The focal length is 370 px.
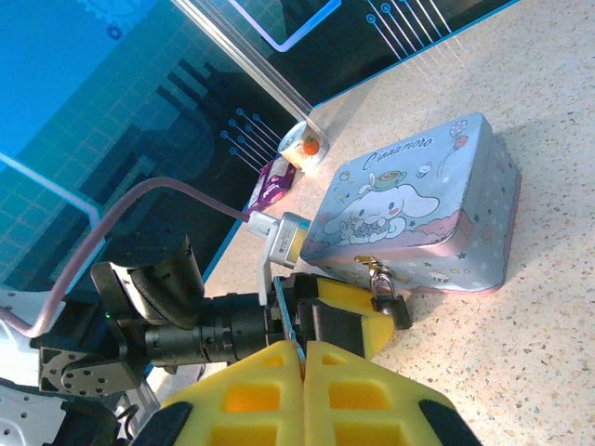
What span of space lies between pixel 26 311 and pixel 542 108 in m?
0.488

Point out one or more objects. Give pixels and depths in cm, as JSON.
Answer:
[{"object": "pale blue cartoon tin", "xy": [409, 199], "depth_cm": 29.3}]

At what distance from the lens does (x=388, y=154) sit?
0.355m

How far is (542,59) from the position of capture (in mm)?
386

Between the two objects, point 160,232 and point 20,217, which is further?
point 20,217

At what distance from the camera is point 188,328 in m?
0.273

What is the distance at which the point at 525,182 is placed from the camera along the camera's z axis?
0.311m

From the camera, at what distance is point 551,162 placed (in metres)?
0.303

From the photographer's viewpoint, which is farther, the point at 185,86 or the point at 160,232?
the point at 185,86

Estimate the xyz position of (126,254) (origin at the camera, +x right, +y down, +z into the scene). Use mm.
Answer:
(-118, 19, 249)

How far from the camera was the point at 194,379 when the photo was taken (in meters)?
0.544

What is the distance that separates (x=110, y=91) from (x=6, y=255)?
1.198 ft

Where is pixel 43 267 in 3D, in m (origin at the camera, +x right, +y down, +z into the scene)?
(-0.472, 0.075, 0.665)

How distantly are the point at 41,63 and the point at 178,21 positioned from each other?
29.8 cm

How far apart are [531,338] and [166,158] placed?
74.4 centimetres

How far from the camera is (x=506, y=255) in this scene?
0.276m

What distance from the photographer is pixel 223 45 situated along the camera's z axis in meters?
0.859

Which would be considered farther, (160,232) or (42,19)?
(42,19)
